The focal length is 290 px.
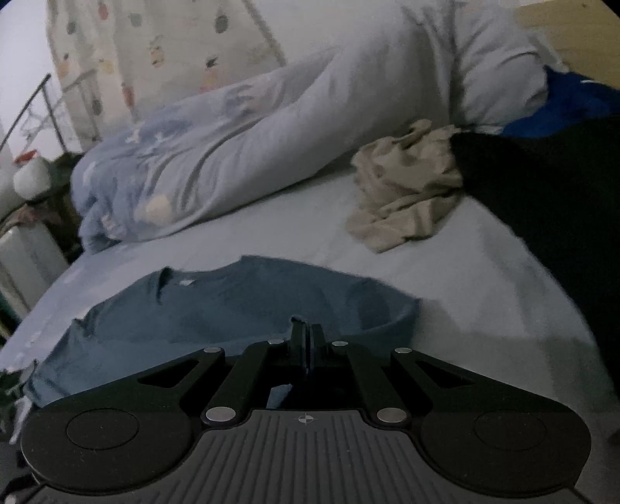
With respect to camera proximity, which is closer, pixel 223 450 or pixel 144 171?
pixel 223 450

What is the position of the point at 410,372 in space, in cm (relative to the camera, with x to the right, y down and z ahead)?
(2.9, 3.1, 7.4)

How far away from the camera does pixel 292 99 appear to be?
0.651m

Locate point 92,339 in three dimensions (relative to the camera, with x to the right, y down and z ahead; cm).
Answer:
(-31.7, 11.9, 33.7)

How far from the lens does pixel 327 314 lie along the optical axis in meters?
0.246

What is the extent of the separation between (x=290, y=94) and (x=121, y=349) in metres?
0.660

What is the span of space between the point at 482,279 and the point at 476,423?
0.210 metres

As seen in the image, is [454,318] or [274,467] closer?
[274,467]

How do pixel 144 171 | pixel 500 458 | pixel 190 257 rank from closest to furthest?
1. pixel 500 458
2. pixel 190 257
3. pixel 144 171

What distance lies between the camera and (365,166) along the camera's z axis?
388 millimetres

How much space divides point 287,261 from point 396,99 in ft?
1.207

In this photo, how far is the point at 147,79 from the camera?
3.099 feet

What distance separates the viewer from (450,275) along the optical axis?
0.797 ft

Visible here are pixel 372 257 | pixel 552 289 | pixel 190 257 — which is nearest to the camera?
pixel 552 289

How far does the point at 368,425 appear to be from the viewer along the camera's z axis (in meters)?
0.054

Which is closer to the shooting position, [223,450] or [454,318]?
[223,450]

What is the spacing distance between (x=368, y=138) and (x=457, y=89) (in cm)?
24.8

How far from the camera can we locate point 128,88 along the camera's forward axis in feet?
3.172

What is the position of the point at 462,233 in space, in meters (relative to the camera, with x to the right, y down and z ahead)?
(0.169, -0.028, 0.283)

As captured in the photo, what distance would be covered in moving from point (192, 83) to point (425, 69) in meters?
0.918

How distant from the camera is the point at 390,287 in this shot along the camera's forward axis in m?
0.251

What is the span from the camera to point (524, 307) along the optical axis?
0.181 metres

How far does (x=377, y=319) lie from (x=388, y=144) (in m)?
0.300
